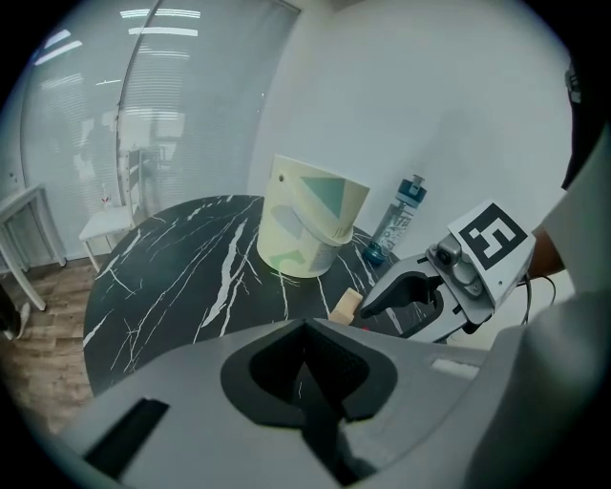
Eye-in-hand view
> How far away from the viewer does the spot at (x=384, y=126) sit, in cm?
52.6cm
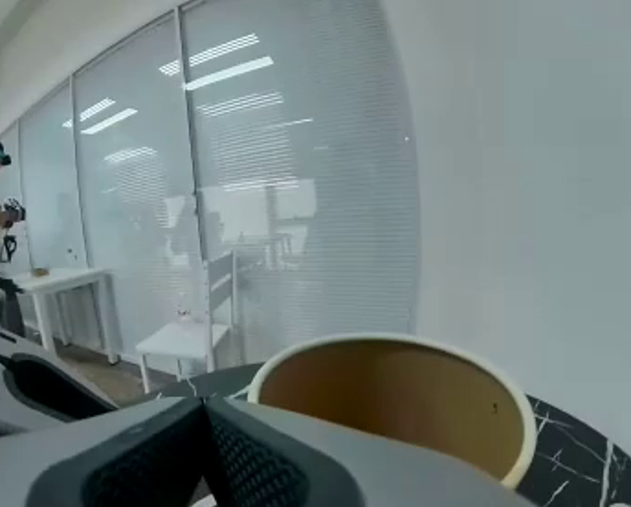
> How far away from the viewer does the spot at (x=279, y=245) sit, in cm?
138.9cm
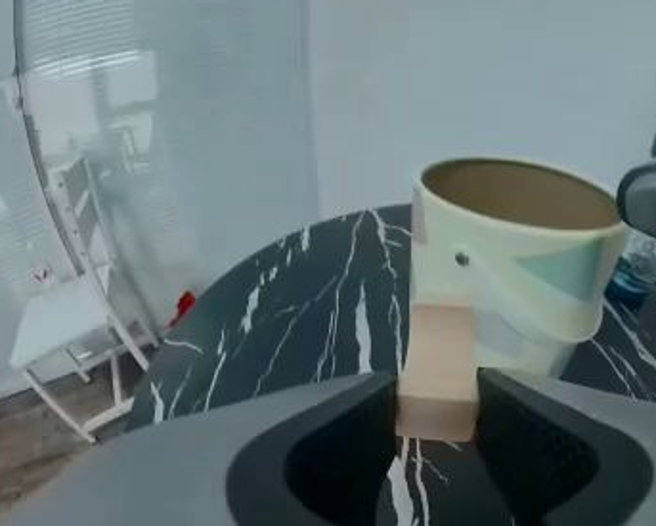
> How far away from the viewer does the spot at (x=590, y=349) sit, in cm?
23.4cm
